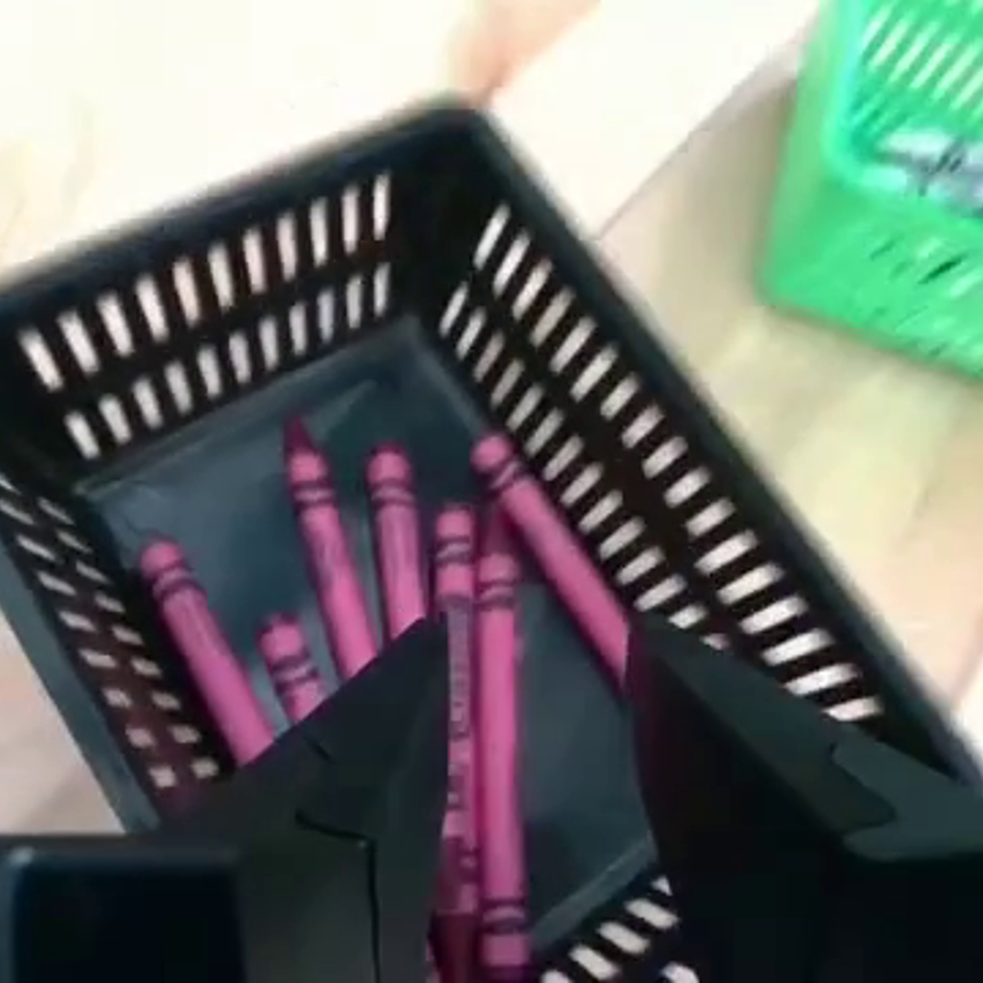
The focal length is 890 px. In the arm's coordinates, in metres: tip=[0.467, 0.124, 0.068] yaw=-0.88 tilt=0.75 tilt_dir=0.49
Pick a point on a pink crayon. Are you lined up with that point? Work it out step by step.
Pink crayon: pixel (309, 468)
Where the gripper would land if lowered vertically: (449, 726)
Gap right in the image ≈ -0.032 m
Gap up in the image ≈ 0.052 m
Image right, in the arm's axes = (cos(yaw), sin(yaw)) = (cos(-0.88), sin(-0.88)) = (0.637, -0.771)
Image up, in the arm's axes = (-sin(yaw), cos(yaw)) = (0.771, 0.637)
Move = gap right * image right + gap up * image up = -0.032 * (0.637, -0.771) + 0.052 * (0.771, 0.637) = (0.020, 0.058) m
Target = tip + move = (0.467, 0.124) + (0.020, 0.058) = (0.487, 0.182) m
Distance to move = sqrt(0.020^2 + 0.058^2) = 0.061 m
Lined up (within 0.02 m)? 0.061 >= 0.02, so no
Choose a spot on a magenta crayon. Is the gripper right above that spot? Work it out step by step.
Magenta crayon: pixel (187, 615)
Where the gripper would land if lowered vertically: (449, 726)
Gap right in the image ≈ -0.054 m
Gap up in the image ≈ 0.018 m
Image right, in the arm's axes = (cos(yaw), sin(yaw)) = (cos(-0.88), sin(-0.88)) = (0.637, -0.771)
Image up, in the arm's axes = (-sin(yaw), cos(yaw)) = (0.771, 0.637)
Move = gap right * image right + gap up * image up = -0.054 * (0.637, -0.771) + 0.018 * (0.771, 0.637) = (-0.021, 0.053) m
Target = tip + move = (0.467, 0.124) + (-0.021, 0.053) = (0.446, 0.177) m
Distance to move = sqrt((-0.021)^2 + 0.053^2) = 0.057 m
Lined up (within 0.02 m)? 0.057 >= 0.02, so no
